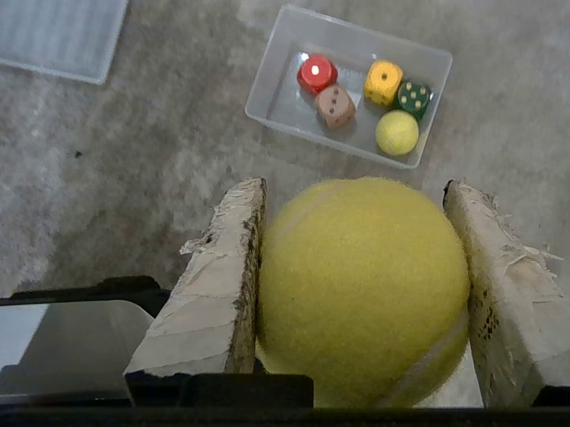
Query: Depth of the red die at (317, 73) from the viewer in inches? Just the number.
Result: 22.6
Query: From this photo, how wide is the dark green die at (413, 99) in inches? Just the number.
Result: 1.9
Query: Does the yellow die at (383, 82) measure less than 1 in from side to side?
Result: nope
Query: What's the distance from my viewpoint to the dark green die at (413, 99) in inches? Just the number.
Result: 22.1
